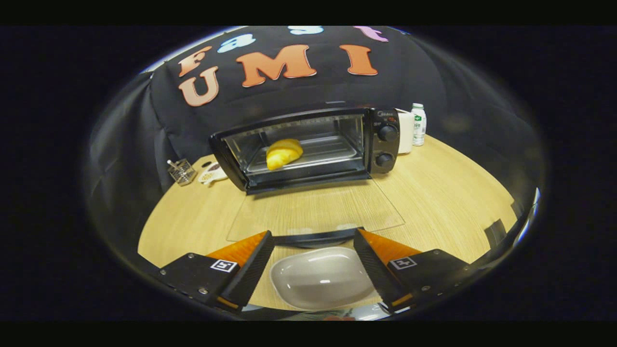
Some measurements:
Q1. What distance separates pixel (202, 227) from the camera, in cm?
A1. about 28.2 centimeters

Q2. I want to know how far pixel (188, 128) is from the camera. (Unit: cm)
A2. about 82.6 centimeters

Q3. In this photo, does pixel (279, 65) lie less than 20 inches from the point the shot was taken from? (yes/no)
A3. no

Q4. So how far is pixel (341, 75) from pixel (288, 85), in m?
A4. about 0.341 meters

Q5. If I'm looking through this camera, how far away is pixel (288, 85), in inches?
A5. about 27.7 inches

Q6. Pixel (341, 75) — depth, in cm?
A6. about 61.2 centimeters

